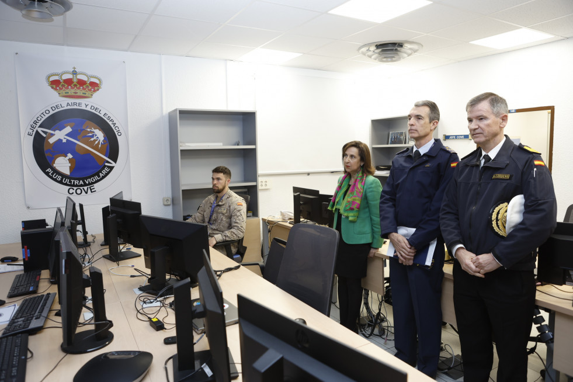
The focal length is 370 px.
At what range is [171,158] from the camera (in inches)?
174

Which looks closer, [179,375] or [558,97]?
[179,375]

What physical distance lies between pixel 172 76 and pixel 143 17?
4.26 feet

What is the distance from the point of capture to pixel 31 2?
2.57 meters

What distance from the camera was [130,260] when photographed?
2.90 metres

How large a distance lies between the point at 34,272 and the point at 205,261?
1.97 metres

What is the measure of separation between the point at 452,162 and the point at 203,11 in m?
2.25

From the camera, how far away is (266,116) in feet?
16.5

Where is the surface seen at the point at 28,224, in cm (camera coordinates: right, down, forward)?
(-234, 30, 340)

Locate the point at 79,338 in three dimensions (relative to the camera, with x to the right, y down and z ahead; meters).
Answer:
(-0.89, 0.64, 1.61)

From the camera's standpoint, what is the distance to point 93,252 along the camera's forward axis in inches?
124

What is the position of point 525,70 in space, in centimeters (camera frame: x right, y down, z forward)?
(270, -136, 422)

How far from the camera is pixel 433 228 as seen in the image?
231 centimetres

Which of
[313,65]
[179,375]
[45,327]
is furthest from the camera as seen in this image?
[313,65]

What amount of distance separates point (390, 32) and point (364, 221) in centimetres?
201

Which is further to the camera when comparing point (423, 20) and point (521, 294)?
point (423, 20)

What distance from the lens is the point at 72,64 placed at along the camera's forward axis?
3914mm

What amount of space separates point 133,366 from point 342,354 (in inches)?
39.8

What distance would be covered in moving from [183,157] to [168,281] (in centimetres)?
243

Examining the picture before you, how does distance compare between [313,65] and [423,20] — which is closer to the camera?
[423,20]

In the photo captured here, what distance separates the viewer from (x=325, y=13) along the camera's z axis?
314 cm

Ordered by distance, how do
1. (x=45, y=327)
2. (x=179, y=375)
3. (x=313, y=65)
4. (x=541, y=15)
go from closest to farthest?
(x=179, y=375) → (x=45, y=327) → (x=541, y=15) → (x=313, y=65)

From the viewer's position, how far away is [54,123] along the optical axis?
3881mm
